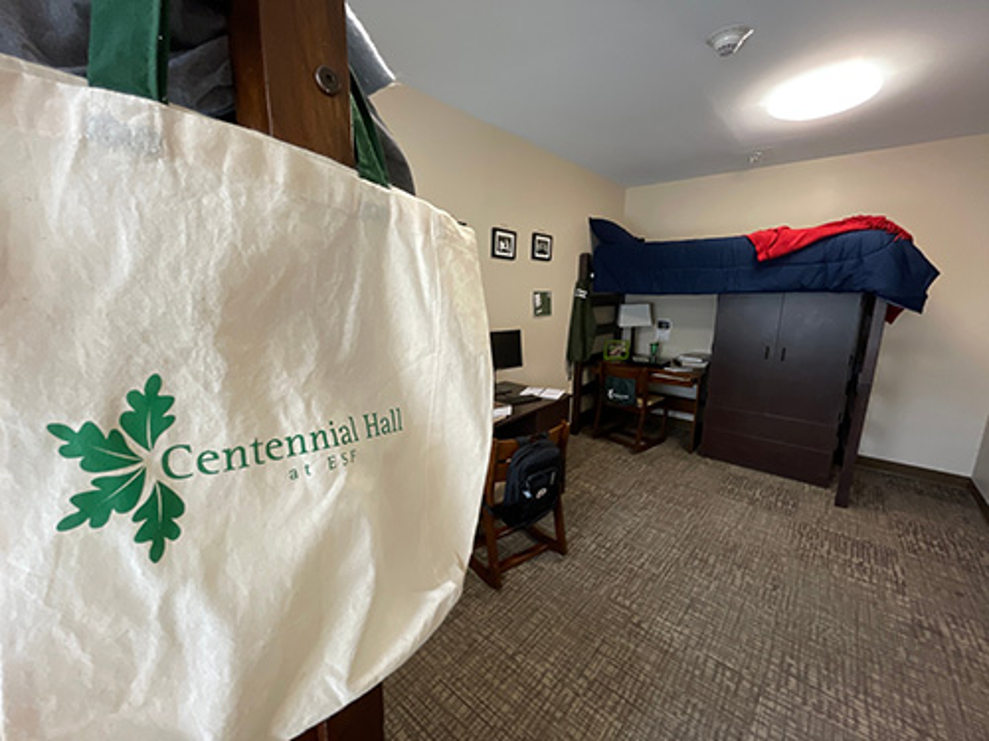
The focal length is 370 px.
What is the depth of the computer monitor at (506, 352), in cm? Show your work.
Opposite edges: (505, 329), (505, 370)
Physical size ≈ 30.2 cm
Size in the image = 370 - 329 = 41 px
Depth = focal length × physical size / size in the image = 370 × 30.2 / 41 = 272.5 cm
